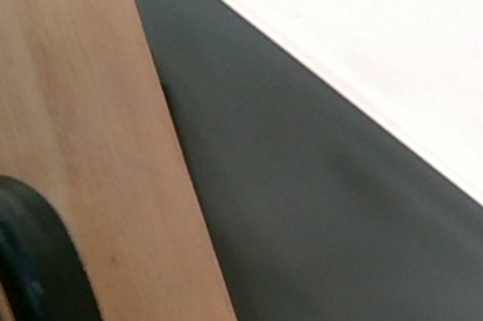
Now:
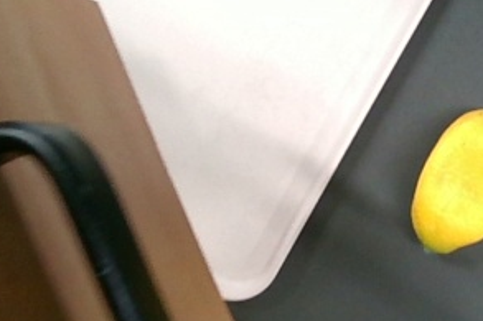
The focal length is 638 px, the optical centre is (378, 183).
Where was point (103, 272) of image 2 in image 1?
moved
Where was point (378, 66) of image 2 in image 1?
out of view
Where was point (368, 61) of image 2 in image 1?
out of view
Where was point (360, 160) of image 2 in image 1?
out of view
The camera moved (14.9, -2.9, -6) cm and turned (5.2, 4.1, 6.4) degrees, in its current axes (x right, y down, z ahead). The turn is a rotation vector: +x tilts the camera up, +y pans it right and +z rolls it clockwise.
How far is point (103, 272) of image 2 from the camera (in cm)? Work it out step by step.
Match in image 1: it moved, so can't triangulate
Depth by eye ≈ 13.9 cm
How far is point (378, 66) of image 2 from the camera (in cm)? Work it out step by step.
Match in image 1: out of view, so can't triangulate
Depth by eye ≈ 38.5 cm
